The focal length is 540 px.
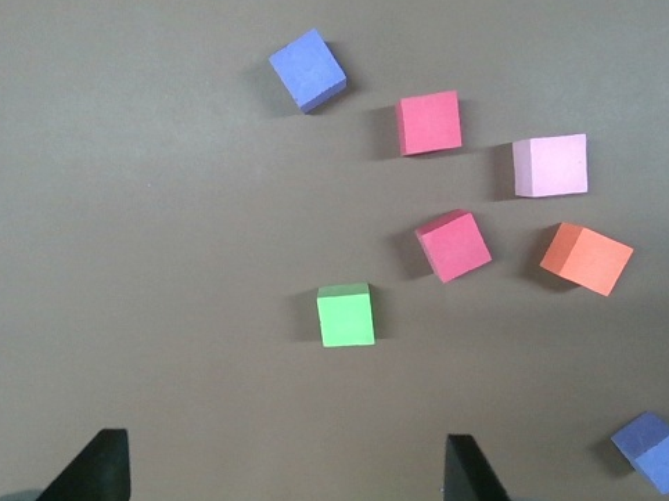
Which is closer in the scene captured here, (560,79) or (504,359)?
(560,79)

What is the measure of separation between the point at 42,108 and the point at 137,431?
42.5 centimetres

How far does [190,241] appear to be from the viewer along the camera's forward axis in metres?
0.661

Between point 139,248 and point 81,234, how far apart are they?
7.5 cm

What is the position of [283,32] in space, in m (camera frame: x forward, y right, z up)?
(0.624, -0.060, 0.253)

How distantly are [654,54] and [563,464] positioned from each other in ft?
1.691

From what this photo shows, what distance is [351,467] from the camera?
70.3 cm

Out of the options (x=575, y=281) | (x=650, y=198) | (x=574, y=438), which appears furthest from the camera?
(x=574, y=438)

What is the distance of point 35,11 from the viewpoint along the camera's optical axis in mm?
620

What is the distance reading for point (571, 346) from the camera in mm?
677

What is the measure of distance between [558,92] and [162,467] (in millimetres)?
688

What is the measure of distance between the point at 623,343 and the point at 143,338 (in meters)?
0.608

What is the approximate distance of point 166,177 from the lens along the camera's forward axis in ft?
2.129

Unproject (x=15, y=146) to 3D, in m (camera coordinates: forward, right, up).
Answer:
(0.644, -0.389, 0.128)

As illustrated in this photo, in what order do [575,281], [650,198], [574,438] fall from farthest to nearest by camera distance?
[574,438]
[650,198]
[575,281]

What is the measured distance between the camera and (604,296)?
667 millimetres

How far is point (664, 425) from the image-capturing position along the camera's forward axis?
660 mm

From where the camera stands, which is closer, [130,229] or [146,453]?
[130,229]

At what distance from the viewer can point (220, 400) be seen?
2.269ft

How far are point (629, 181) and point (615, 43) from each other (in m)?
0.161

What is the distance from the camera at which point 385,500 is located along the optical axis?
2.329 feet

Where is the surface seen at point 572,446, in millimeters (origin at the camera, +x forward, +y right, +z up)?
(696, 309, -255)
